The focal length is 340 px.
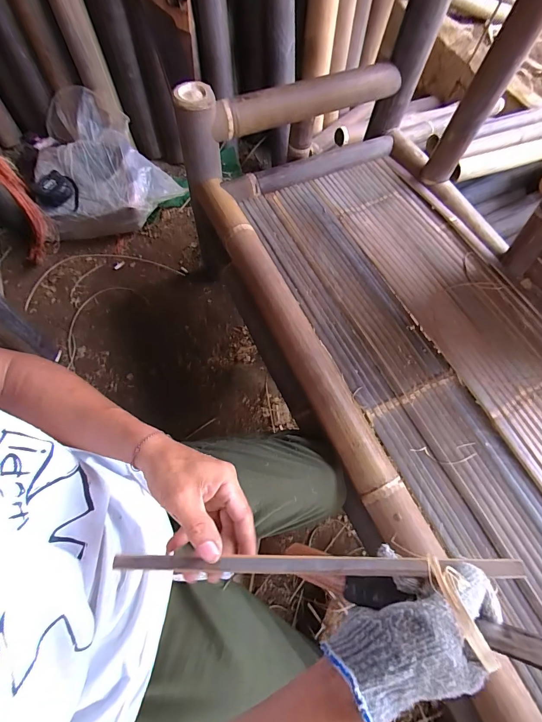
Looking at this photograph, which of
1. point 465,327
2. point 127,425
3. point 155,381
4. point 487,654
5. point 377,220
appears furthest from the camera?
point 155,381

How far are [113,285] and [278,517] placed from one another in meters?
0.756

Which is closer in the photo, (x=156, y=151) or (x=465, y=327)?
(x=465, y=327)

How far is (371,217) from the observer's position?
69.4 cm

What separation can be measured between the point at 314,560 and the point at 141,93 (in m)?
1.204

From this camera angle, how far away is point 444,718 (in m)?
0.646

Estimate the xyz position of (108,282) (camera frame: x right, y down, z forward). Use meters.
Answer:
(-0.449, -0.218, 0.933)

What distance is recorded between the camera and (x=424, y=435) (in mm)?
522

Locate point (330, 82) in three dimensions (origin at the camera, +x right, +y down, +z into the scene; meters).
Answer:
(0.112, -0.522, 0.632)

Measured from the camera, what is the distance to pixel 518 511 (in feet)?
1.618

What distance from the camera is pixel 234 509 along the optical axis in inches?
12.53

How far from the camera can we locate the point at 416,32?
0.634 m

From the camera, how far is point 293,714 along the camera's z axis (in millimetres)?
260

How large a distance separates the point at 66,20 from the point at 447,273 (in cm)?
106.4

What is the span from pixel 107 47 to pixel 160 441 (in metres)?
1.077

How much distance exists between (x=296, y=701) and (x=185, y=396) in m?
0.638

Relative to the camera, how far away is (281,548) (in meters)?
0.716

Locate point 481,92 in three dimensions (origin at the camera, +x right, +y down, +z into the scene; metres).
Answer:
(0.356, -0.454, 0.569)

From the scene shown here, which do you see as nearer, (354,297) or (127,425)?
(127,425)

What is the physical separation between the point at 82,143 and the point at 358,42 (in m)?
1.013

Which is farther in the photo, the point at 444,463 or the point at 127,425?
the point at 444,463

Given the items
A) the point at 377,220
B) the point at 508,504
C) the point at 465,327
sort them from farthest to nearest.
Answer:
1. the point at 377,220
2. the point at 465,327
3. the point at 508,504

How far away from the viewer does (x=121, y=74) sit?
2.986 ft
